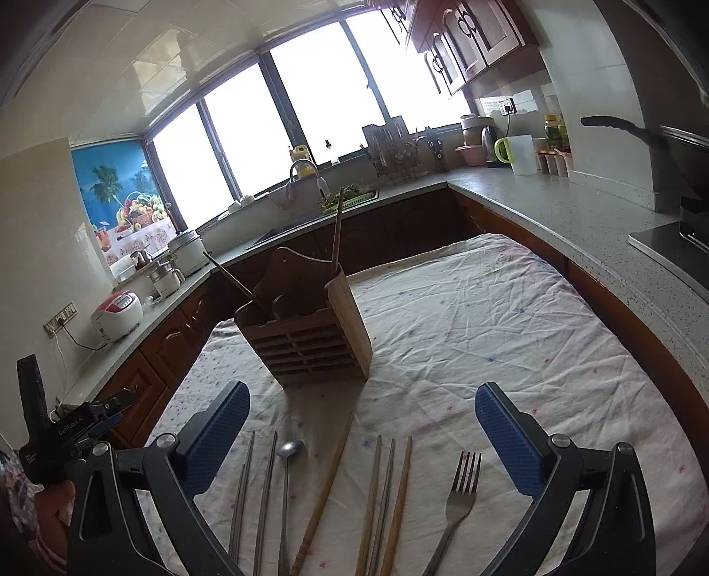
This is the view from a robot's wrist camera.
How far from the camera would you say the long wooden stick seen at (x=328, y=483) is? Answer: 233 mm
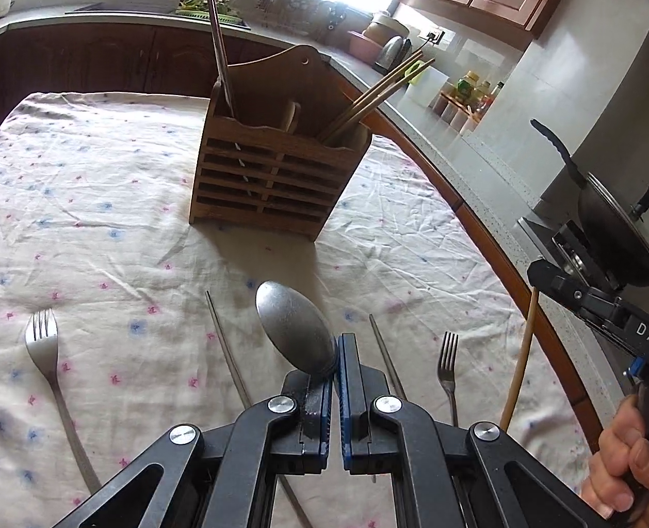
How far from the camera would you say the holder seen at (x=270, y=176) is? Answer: 280 mm
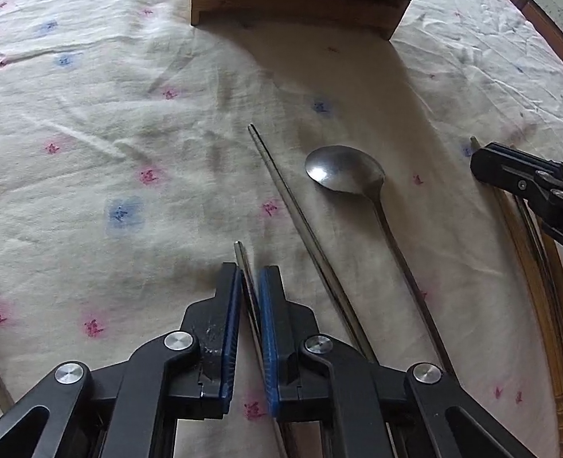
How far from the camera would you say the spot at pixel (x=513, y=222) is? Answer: 177 mm
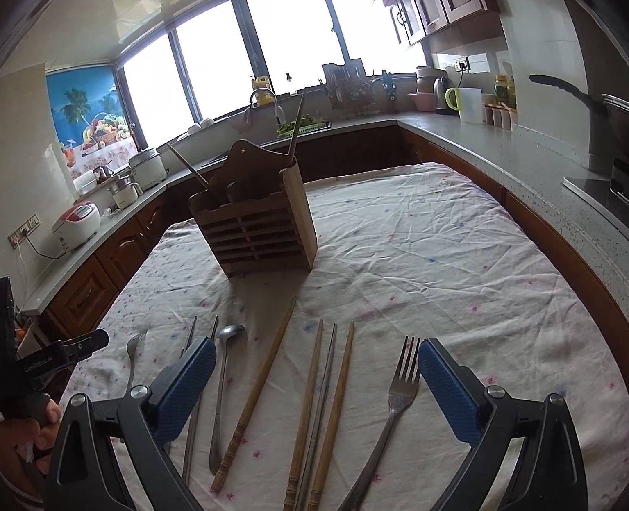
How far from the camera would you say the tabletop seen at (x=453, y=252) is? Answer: 294 mm
